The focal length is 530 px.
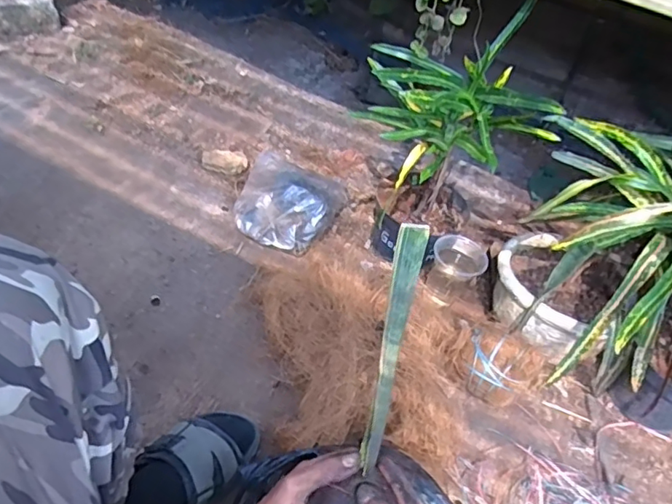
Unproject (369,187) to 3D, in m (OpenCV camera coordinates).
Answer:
(0.069, -0.135, 1.129)

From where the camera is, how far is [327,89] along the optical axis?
1.388 meters

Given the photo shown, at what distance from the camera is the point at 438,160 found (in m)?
0.831

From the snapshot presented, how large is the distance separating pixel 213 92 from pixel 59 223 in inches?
20.31

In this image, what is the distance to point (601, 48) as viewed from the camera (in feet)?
4.050

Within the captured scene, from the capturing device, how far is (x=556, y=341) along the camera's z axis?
0.819 metres

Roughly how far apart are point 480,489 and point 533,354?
0.202 m

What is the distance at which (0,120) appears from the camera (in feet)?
3.662

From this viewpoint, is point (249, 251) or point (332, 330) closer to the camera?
point (332, 330)

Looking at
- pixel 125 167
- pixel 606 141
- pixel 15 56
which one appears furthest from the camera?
pixel 15 56

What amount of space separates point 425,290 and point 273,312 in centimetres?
27.6

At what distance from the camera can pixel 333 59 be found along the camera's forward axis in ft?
4.908

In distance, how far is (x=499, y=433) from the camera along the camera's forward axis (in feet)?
2.676

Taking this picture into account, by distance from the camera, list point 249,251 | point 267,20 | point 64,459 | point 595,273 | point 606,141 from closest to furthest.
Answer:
1. point 64,459
2. point 606,141
3. point 595,273
4. point 249,251
5. point 267,20

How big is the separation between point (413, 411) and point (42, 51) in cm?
125.8

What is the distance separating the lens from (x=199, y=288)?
0.916m

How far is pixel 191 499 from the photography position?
64.4 centimetres

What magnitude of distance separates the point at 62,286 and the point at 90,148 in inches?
33.80

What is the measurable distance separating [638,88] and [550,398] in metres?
0.763

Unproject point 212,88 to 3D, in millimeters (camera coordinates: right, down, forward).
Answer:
(-303, -401, 1294)

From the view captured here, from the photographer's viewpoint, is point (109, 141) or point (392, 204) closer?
point (392, 204)

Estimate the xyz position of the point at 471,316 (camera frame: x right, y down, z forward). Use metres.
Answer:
(0.235, 0.112, 0.950)

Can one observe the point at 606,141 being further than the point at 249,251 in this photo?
No
